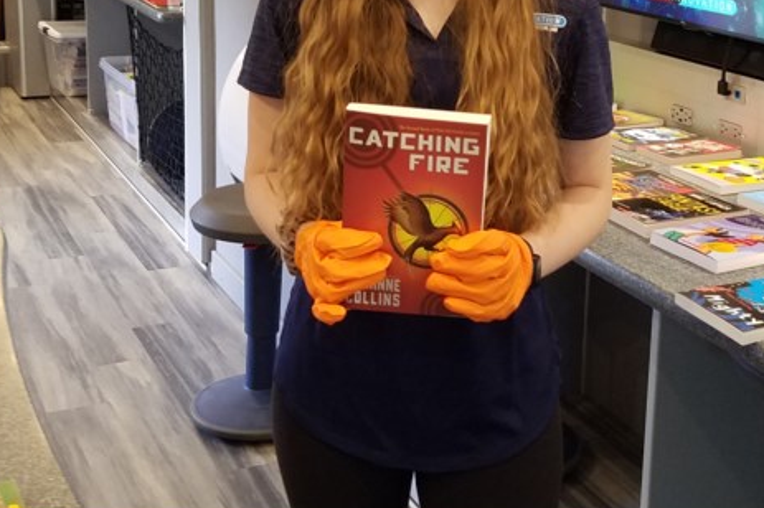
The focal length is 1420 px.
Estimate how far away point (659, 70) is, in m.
2.341
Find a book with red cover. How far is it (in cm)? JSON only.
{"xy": [413, 192], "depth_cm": 121.0}
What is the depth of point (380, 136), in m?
1.198
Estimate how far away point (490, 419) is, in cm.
126.4
